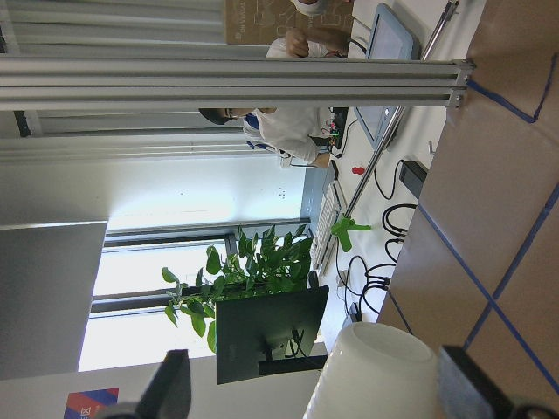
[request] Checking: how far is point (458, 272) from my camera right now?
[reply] 66.0 cm
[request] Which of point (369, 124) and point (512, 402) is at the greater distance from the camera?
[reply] point (369, 124)
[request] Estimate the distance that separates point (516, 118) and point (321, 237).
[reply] 102.1 cm
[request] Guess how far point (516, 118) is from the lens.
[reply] 51.9 cm
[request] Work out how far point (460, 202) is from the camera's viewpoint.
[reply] 64.3 cm
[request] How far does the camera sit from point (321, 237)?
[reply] 150.4 cm
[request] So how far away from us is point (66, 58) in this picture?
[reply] 48.4 cm
